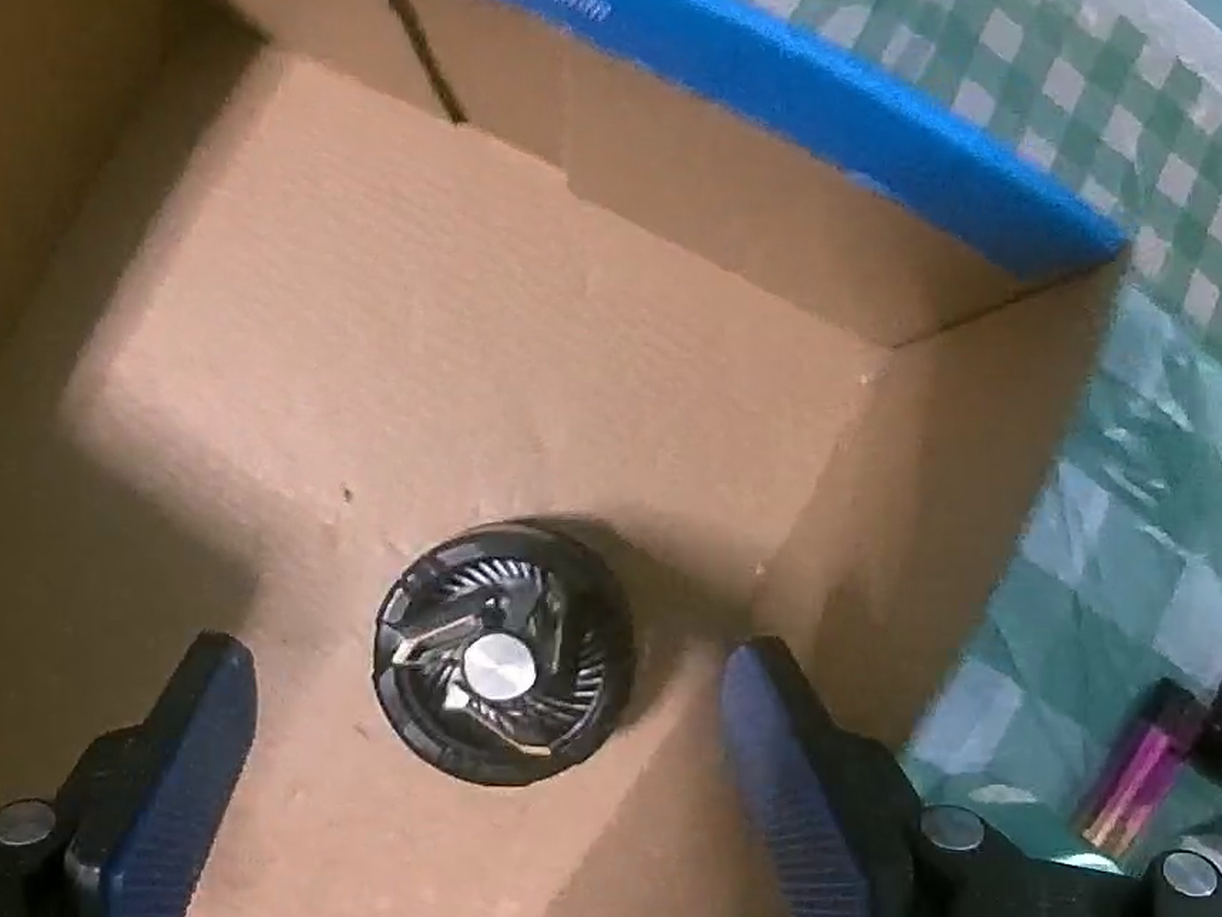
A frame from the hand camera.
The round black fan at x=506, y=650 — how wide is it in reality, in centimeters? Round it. I'd say 6cm.
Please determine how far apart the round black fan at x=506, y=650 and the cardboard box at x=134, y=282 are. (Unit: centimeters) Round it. Straight line: 14cm.
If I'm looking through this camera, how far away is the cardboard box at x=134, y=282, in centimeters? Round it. It's roughly 23cm from the lens.
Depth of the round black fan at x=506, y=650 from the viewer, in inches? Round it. Its depth is about 7in.
